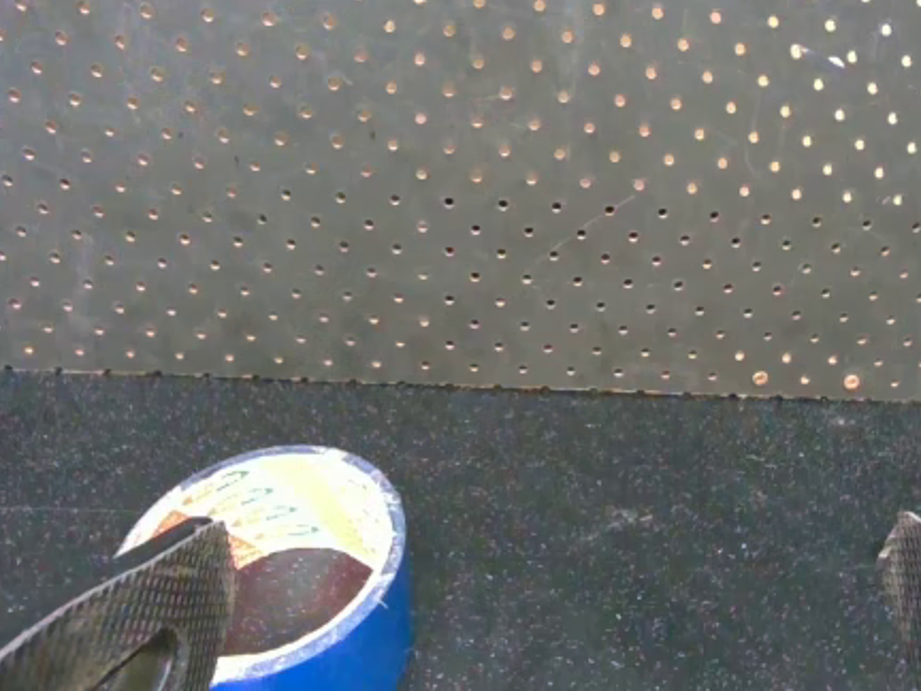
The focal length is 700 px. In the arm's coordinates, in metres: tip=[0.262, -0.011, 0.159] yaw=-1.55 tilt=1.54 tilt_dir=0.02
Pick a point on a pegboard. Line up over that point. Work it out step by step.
Pegboard: pixel (749, 158)
Going straight down, the gripper lands: below the picture
Error right in the picture ≈ 0.083 m
Error up in the picture ≈ 0.250 m
Picture right, in the arm's axes = (cos(yaw), sin(yaw)) = (cos(-1.55), sin(-1.55)) = (0.021, -1.000)
Picture up, in the arm's axes = (-sin(yaw), cos(yaw)) = (1.000, 0.021)
Move = error right × picture right + error up × picture up = 0.083 × (0.021, -1.000) + 0.250 × (1.000, 0.021) = (0.252, -0.078) m
Target = tip + move = (0.262, -0.011) + (0.252, -0.078) = (0.514, -0.089) m
Distance to move = √(0.252² + (-0.078)²) = 0.264 m
Lined up before the move (within 0.02 m)? 0.264 ≥ 0.02, so no
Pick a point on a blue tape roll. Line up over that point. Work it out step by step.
Blue tape roll: pixel (350, 651)
Going straight down, the gripper lands: below the picture
Error right in the picture ≈ -0.055 m
Error up in the picture ≈ 0.052 m
Picture right, in the arm's axes = (cos(yaw), sin(yaw)) = (cos(-1.55), sin(-1.55)) = (0.021, -1.000)
Picture up, in the arm's axes = (-sin(yaw), cos(yaw)) = (1.000, 0.021)
Move = error right × picture right + error up × picture up = -0.055 × (0.021, -1.000) + 0.052 × (1.000, 0.021) = (0.051, 0.056) m
Target = tip + move = (0.262, -0.011) + (0.051, 0.056) = (0.313, 0.045) m
Distance to move = √(0.051² + 0.056²) = 0.076 m
Lined up before the move (within 0.02 m)? 0.076 ≥ 0.02, so no
